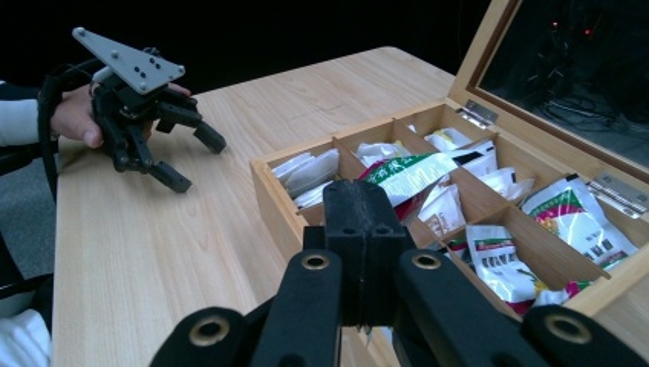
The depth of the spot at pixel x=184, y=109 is 39 cm.
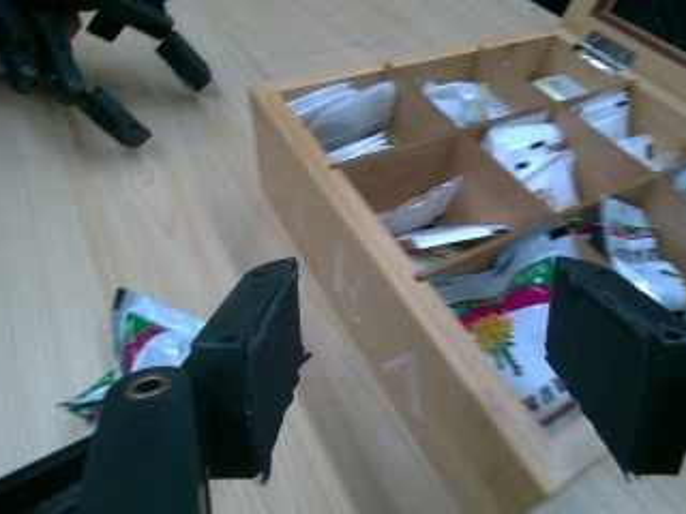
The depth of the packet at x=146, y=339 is 22 cm.
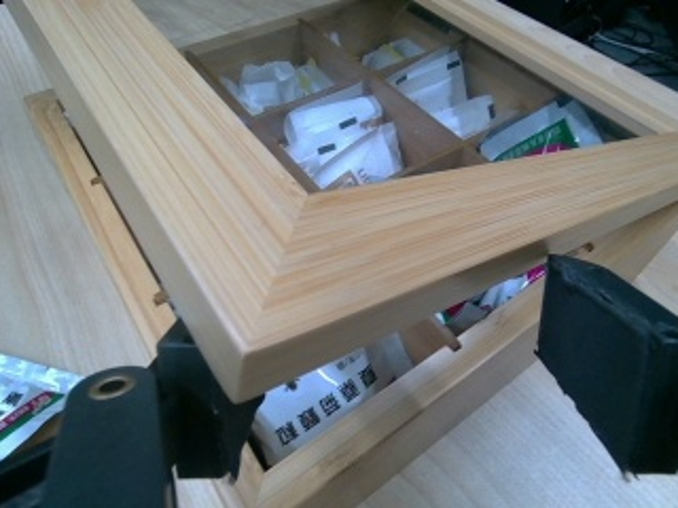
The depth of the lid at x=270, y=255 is 7 cm.
